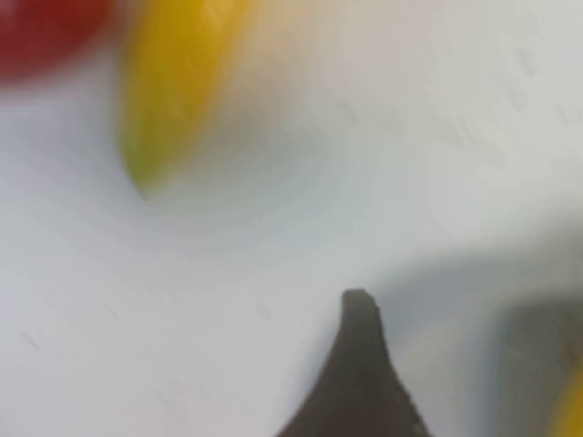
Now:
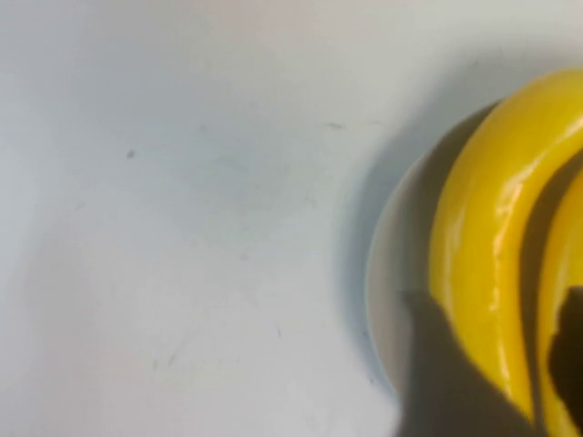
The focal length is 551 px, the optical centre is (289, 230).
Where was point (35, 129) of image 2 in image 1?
out of view
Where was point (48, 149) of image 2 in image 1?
out of view
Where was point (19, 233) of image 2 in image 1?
out of view
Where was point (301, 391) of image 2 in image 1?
out of view
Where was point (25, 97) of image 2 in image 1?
out of view
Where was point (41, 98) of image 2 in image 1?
out of view
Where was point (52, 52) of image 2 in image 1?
out of view
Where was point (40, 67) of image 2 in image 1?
out of view
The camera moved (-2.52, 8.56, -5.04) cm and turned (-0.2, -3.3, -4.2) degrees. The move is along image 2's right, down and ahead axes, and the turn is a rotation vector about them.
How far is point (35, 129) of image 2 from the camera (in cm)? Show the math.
Same point in image 1: out of view, so can't triangulate
Depth ≈ 35.1 cm
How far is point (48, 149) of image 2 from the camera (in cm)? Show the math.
Same point in image 1: out of view, so can't triangulate
Depth ≈ 34.7 cm
